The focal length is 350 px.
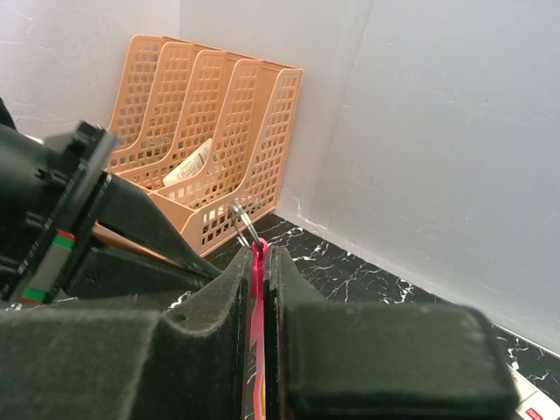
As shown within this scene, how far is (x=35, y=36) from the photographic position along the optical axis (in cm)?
54.4

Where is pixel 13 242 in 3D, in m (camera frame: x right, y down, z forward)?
(-0.109, 0.012, 0.139)

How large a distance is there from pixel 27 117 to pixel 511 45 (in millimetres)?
742

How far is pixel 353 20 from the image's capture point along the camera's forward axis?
54.2 centimetres

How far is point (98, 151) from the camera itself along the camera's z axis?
148 mm

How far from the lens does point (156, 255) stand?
0.171 metres

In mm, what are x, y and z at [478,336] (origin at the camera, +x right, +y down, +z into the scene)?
(19, 12, 32)

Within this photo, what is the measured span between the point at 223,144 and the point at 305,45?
0.226 m

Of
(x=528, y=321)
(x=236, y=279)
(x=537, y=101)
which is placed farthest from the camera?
(x=528, y=321)

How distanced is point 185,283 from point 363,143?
18.77 inches

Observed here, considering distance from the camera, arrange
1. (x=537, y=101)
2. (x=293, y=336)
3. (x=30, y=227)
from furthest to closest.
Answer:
(x=537, y=101) > (x=30, y=227) > (x=293, y=336)

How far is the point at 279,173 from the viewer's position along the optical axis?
2.219ft

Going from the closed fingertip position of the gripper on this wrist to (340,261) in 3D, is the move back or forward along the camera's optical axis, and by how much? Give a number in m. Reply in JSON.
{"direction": "forward", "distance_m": 0.436}

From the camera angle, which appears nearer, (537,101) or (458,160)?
(537,101)

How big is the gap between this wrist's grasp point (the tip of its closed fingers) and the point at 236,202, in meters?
0.390

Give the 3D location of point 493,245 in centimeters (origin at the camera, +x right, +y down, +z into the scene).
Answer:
(31.8, 4.8, 50.9)

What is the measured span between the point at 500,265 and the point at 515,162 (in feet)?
0.506

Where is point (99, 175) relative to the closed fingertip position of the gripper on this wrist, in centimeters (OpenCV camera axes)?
(-7.1, -3.3, 0.0)

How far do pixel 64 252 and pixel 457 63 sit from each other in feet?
1.731

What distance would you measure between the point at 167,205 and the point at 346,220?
0.321 m

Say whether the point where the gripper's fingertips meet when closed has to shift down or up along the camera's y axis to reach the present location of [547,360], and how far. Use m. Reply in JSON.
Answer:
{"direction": "down", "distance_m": 0.181}

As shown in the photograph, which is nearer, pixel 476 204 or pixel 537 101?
pixel 537 101

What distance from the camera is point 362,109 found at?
0.573 meters

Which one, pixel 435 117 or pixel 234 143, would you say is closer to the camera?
pixel 435 117

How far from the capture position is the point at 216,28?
69.8 cm

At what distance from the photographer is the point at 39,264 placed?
0.137 meters

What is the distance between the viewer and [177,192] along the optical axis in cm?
54.8
